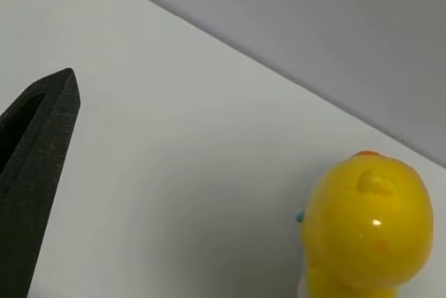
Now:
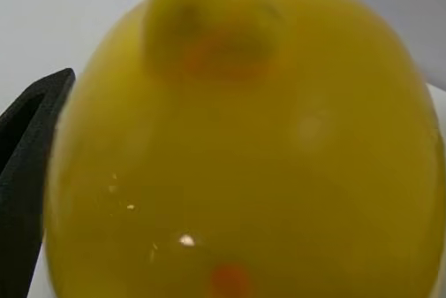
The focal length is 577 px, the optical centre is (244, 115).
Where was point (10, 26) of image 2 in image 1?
[164, 105]
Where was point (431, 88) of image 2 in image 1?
[421, 160]
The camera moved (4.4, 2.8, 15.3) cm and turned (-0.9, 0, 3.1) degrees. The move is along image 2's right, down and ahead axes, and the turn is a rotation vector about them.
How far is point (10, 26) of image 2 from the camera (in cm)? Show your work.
In image 1: (164, 105)
Lens distortion: small
Without the rotation = (164, 105) rotated by (0.9, 0, -3.1) degrees = (163, 100)
Disparity in x = 163 - 10 = 153 px
Pixels from centre = 163 - 244 = -81 px
Depth = (focal length * move right - pixels from centre * move ahead) / disparity = (577 * 4.4 - (-81) * 15.3) / 153 = (2538.8 - (-1239.3)) / 153 = 3778.1 / 153 = 24.7 cm
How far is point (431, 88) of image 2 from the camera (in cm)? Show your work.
In image 1: (421, 160)
Lens distortion: small
Without the rotation = (421, 160) rotated by (0.9, 0, -3.1) degrees = (423, 141)
Disparity in y = 141 - 88 = 53 px
Pixels from centre = 141 - 115 = 26 px
Depth = (focal length * move down - pixels from centre * move ahead) / disparity = (577 * 2.8 - 26 * 15.3) / 53 = (1615.6 - 397.8) / 53 = 1217.8 / 53 = 23.0 cm
